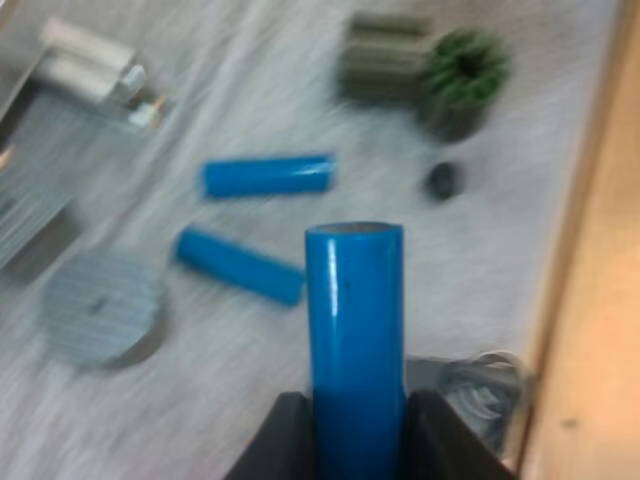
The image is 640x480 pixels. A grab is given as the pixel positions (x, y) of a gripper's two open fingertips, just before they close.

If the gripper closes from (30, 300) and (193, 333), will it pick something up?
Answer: Yes

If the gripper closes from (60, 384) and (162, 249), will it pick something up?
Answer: Yes

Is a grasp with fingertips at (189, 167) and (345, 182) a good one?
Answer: Yes

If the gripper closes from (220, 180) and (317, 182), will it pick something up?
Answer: No

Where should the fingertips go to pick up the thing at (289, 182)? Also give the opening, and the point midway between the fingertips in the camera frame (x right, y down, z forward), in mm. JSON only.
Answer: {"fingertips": [[265, 146], [268, 217]], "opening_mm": 39, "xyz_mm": [-33, -35, 307]}

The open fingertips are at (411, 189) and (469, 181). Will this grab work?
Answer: Yes

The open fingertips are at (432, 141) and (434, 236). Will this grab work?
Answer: No

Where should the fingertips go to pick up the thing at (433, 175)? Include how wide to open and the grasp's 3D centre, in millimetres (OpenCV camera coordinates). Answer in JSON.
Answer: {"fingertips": [[406, 189], [474, 187]], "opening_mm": 35, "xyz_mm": [55, -32, 310]}

